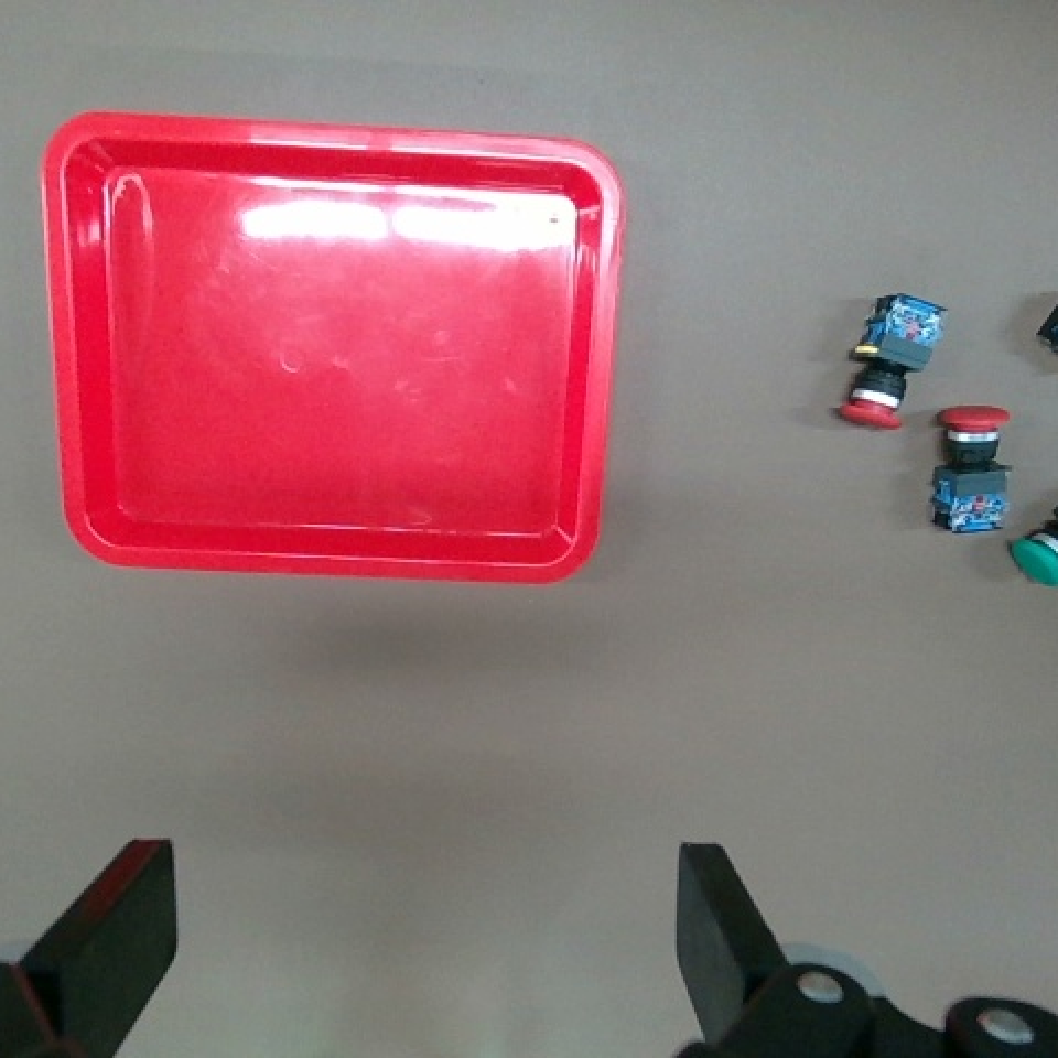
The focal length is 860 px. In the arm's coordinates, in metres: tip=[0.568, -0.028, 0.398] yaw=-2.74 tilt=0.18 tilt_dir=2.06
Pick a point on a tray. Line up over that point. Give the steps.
Tray: at (336, 336)
Spot straight below the gripper: (455, 470)
Error right in the picture ≈ -0.072 m
Error up in the picture ≈ 0.086 m
Picture right, in the arm's axes = (cos(yaw), sin(yaw)) = (cos(-2.74), sin(-2.74)) = (-0.920, -0.391)
Picture up, in the arm's axes = (-sin(yaw), cos(yaw)) = (0.391, -0.920)
Move = error right * picture right + error up * picture up = -0.072 * (-0.920, -0.391) + 0.086 * (0.391, -0.920) = (0.100, -0.051) m
New position = tip + move = (0.568, -0.028) + (0.100, -0.051) = (0.668, -0.079) m
Length of the move = sqrt(0.100^2 + (-0.051)^2) = 0.112 m
Lined up before the move (within 0.02 m)? 0.112 >= 0.02, so no
